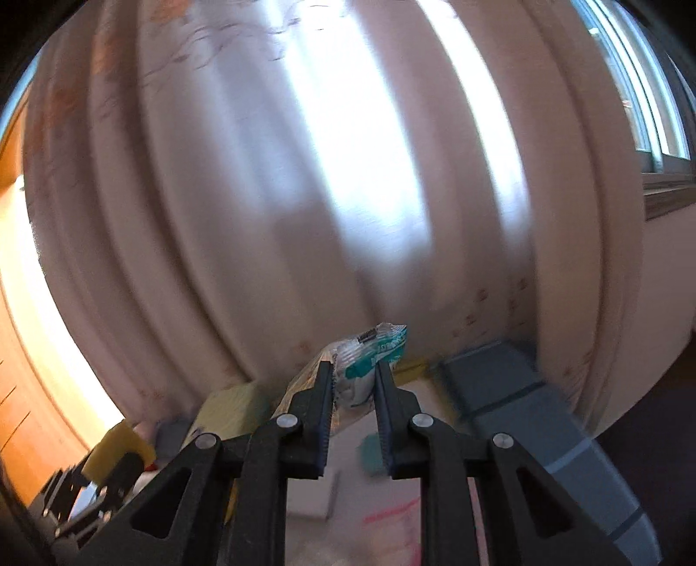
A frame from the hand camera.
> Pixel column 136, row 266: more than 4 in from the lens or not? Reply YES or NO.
YES.
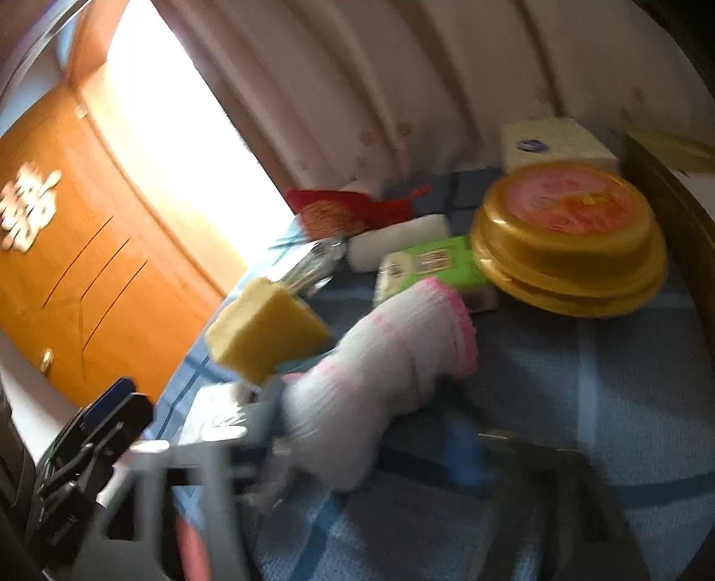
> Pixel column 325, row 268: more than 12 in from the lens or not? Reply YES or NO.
NO.
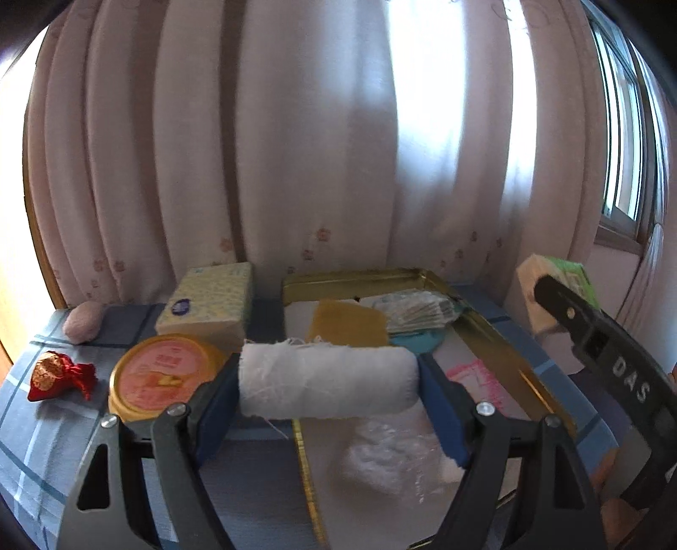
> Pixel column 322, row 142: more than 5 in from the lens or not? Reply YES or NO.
YES.
